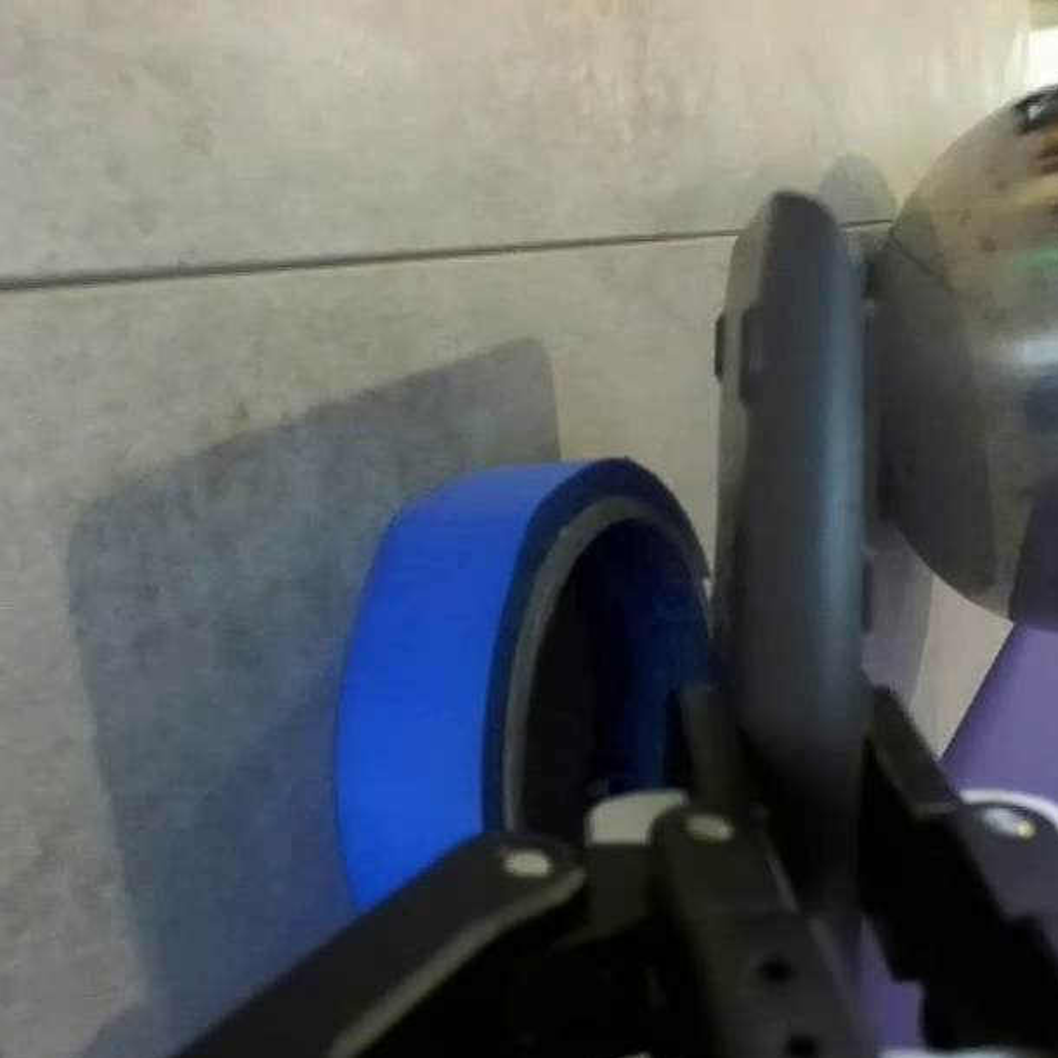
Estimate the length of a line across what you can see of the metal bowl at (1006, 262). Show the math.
Physical size ≈ 15.8 cm
Edges: (1005, 110), (1005, 614)
Size in pixels = 614 - 110 = 504 px
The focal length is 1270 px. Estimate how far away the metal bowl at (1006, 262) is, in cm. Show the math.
Distance = focal length × physical size / size in pixels = 1270 × 15.8 / 504 = 39.8 cm
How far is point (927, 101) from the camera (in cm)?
49.3
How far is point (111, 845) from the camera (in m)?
0.145
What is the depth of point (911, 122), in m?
0.470
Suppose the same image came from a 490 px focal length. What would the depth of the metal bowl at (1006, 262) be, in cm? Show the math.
Distance = focal length × physical size / size in pixels = 490 × 15.8 / 504 = 15.4 cm
